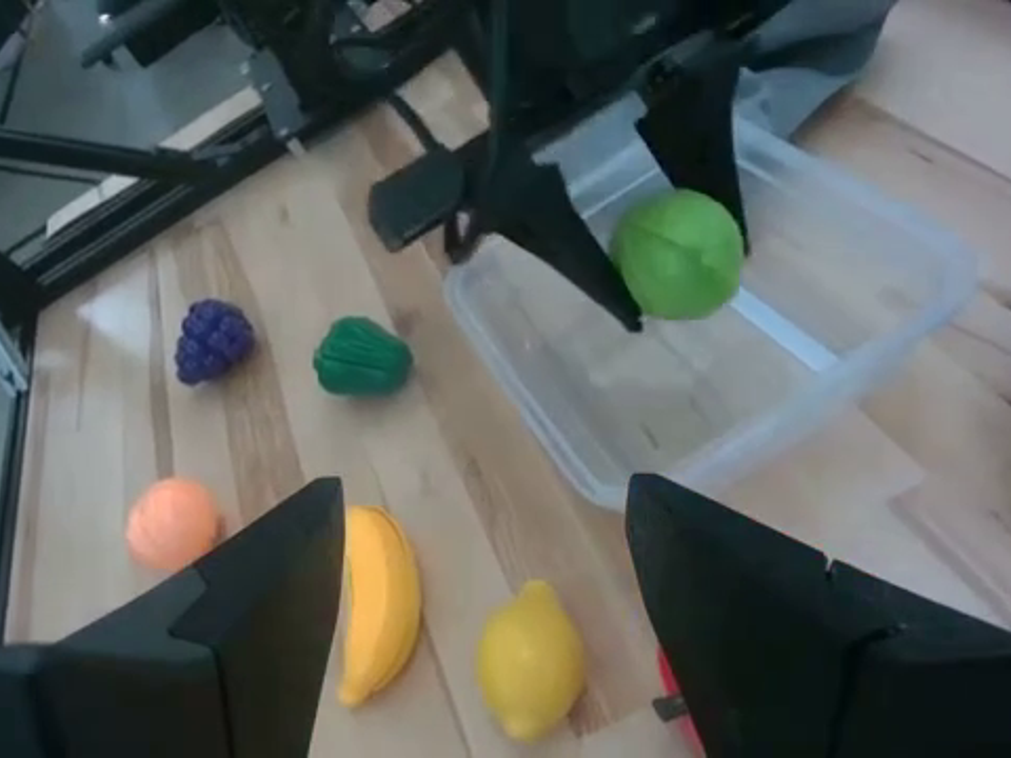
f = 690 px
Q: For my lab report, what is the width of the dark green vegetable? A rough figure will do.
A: 6 cm
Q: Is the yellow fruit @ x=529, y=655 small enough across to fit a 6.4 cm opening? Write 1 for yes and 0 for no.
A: 1
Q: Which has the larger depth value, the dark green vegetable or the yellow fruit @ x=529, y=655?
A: the dark green vegetable
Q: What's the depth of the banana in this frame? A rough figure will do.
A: 31 cm
